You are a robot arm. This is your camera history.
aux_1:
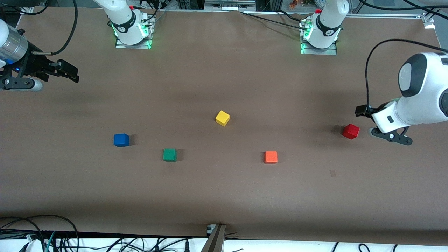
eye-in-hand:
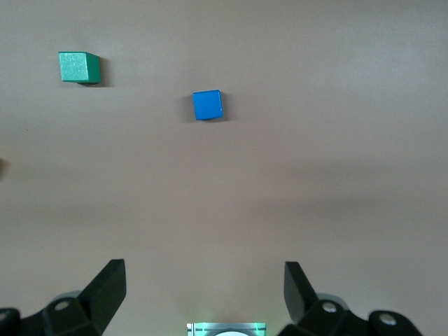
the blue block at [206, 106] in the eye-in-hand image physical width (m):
0.054
